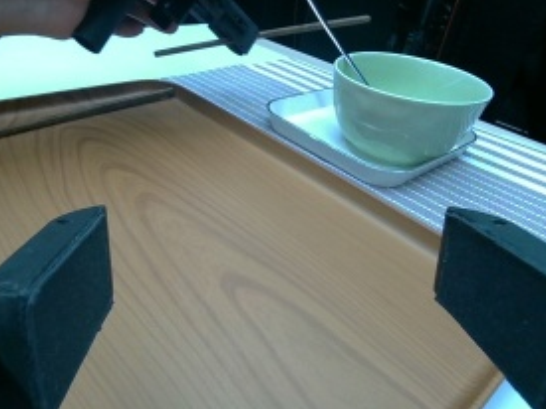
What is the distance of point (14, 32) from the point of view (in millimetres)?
270

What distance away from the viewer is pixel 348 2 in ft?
6.537

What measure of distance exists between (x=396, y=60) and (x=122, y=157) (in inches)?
10.12

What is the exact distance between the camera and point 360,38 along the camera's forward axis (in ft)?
6.820

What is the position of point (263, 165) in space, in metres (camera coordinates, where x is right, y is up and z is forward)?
(-0.008, 0.029, 0.326)

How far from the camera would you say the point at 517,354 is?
0.261 feet

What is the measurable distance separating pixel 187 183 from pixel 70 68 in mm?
269

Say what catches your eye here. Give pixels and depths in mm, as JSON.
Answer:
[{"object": "bowl", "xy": [409, 104], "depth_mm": 304}, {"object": "bare tray", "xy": [145, 253], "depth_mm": 228}]

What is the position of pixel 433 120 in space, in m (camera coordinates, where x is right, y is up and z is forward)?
(0.112, 0.059, 0.312)

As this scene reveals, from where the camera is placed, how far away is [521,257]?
0.259ft

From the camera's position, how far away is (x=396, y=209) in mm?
283

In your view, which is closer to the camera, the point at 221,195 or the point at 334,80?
the point at 221,195

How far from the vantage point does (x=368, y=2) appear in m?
1.995

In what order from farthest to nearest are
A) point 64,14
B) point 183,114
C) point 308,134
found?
point 183,114, point 308,134, point 64,14

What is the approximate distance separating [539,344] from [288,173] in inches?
9.98

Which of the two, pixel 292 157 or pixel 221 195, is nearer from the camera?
pixel 221 195

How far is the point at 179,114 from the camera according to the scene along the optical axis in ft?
1.268

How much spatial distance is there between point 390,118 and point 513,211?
0.365ft
